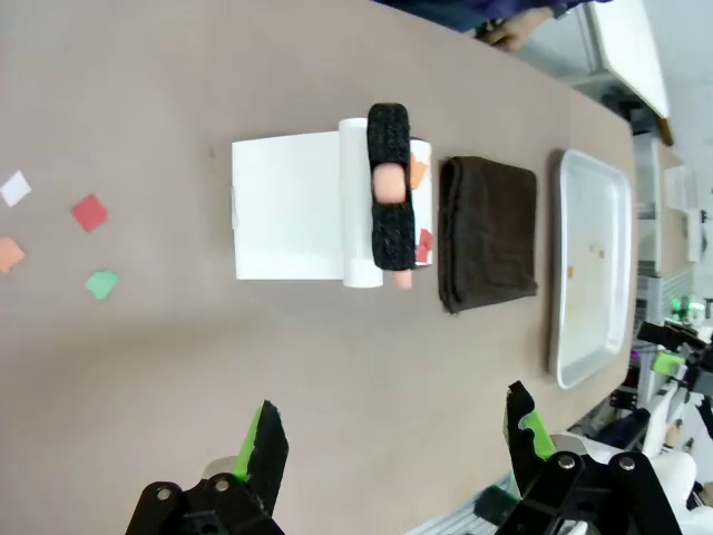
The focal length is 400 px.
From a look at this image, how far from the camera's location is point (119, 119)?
0.24 m

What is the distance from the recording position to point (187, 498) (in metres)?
0.09

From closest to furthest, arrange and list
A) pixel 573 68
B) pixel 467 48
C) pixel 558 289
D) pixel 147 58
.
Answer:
pixel 147 58 → pixel 467 48 → pixel 558 289 → pixel 573 68

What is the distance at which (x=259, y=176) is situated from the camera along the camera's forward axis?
0.917 feet

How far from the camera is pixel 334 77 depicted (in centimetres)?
32.8

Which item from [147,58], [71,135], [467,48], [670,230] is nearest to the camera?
[71,135]

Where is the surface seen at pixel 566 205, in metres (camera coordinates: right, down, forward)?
(0.321, -0.104, 0.558)

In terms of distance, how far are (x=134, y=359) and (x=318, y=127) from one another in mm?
233

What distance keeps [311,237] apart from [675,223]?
88.98 inches

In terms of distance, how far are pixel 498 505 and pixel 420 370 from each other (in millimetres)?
546

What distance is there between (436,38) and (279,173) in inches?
10.40

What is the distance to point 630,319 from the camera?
0.79 m

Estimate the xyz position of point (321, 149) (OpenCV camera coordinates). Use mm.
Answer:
(-24, -84, 266)

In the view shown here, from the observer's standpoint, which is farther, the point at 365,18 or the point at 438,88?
the point at 438,88

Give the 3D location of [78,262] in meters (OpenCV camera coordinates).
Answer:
(-0.189, -0.008, 0.230)

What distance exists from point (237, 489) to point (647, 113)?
3892 millimetres

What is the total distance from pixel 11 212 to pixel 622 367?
3.467ft

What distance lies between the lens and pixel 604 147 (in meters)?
0.65

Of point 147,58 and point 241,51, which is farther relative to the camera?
point 241,51

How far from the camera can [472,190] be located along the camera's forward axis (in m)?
0.41

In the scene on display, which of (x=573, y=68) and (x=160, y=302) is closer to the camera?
(x=160, y=302)

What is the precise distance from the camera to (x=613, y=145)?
0.68 meters

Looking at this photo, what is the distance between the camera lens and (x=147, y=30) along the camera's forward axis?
9.26 inches
